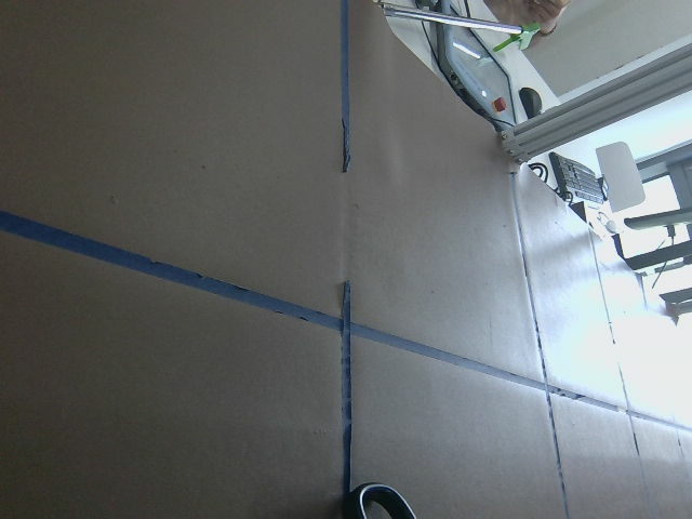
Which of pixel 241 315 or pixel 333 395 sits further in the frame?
pixel 333 395

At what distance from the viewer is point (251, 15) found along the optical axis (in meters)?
0.426

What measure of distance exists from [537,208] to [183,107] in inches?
29.74

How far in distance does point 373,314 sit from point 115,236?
0.776ft

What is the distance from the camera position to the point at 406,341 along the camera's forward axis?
47.7 cm

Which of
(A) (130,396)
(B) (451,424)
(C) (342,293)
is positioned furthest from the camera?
(B) (451,424)

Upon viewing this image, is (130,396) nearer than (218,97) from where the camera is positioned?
Yes

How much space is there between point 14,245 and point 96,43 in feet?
0.462

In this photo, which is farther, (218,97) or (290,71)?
(290,71)

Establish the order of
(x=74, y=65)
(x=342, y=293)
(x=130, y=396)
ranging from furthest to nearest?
(x=342, y=293) → (x=74, y=65) → (x=130, y=396)

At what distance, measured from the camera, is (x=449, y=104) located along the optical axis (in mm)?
730

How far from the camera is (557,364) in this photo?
787mm

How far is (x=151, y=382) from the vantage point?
27.4cm

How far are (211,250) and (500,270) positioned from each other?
1.605ft

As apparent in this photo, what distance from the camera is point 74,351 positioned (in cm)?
24.8

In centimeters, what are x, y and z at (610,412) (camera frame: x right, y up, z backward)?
(49.6, -28.3, -94.0)

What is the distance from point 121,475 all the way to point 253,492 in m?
0.086

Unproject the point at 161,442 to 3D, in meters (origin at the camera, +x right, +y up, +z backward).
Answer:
(-0.099, -0.097, -0.269)

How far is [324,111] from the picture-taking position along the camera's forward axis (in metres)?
0.473

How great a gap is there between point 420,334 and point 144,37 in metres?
0.347

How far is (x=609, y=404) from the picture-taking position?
0.947 meters

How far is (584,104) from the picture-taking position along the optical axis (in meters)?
0.727

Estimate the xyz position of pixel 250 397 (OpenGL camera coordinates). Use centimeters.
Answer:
(-6.1, -8.7, -32.2)
